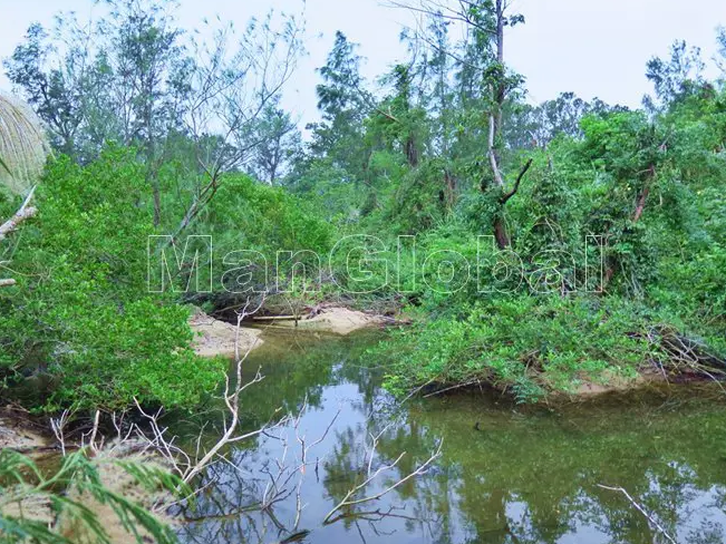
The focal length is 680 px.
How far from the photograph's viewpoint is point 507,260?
9083 millimetres

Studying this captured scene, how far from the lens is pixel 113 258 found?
22.2 feet

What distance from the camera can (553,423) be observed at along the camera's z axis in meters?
6.55

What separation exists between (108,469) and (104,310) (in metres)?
4.52

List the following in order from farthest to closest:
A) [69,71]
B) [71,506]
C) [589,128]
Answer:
[69,71] → [589,128] → [71,506]

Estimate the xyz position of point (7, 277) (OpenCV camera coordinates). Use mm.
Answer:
(-3142, 43, 6021)

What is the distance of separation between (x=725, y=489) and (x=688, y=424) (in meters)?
1.55

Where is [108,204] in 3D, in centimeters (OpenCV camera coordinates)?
(-256, -68, 683)

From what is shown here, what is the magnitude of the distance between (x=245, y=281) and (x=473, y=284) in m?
5.49

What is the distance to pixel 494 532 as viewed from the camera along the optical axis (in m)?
4.46

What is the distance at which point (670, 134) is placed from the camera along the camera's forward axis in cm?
945

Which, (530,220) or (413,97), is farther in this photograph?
(413,97)

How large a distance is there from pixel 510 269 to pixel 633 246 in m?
1.71

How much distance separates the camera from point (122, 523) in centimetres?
153

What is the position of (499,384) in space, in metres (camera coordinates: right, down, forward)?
(1.53, 1.26, 7.58)

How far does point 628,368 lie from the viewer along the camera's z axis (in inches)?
285

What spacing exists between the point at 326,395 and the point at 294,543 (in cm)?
402

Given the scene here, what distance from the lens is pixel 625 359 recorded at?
24.1 ft

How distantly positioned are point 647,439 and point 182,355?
4.34 meters

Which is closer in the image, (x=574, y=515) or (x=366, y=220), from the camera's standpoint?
(x=574, y=515)

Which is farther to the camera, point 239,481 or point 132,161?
point 132,161

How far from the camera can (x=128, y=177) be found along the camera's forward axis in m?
8.02

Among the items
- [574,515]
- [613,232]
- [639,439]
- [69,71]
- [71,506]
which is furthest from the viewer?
[69,71]
